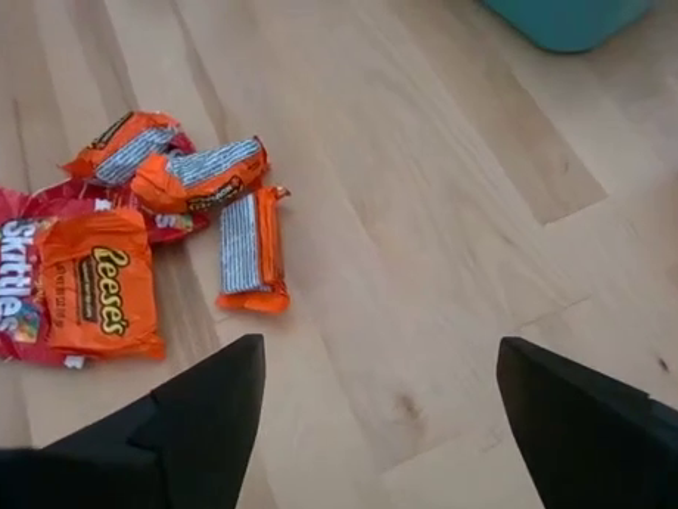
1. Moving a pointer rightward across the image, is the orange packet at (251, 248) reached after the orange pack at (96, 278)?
yes
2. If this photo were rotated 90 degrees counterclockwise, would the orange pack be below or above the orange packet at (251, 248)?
below
